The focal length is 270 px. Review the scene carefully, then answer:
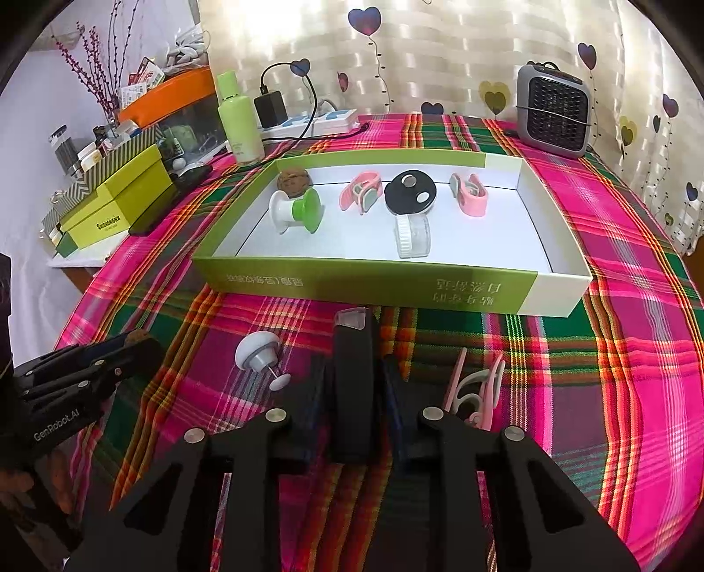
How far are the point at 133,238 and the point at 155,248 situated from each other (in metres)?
0.10

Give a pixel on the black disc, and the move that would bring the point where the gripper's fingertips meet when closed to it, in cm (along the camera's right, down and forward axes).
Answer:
[410, 191], offset (4.5, -11.7, 6.6)

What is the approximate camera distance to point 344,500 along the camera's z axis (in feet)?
0.30

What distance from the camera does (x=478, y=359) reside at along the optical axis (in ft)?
0.40

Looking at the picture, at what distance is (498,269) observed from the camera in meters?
0.11

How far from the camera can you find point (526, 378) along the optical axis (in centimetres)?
11.0

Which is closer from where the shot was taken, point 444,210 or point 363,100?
point 444,210

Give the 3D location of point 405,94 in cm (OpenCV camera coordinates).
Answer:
(10.8, -39.4, 41.7)

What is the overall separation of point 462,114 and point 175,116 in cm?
60.1

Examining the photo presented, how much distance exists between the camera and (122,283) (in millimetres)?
228

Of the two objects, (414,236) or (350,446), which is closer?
(350,446)

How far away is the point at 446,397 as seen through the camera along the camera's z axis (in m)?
0.11

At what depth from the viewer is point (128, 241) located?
29.6 cm

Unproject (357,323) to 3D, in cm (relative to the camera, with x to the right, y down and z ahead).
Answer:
(0.3, 1.2, 11.6)

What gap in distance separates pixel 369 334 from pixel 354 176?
0.18 metres

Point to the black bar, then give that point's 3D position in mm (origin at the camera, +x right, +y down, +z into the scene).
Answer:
(354,378), at (2, 33, 103)

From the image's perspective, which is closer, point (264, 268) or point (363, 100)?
point (264, 268)

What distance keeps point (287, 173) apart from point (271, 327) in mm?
156

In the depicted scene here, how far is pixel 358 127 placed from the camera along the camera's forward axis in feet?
1.29
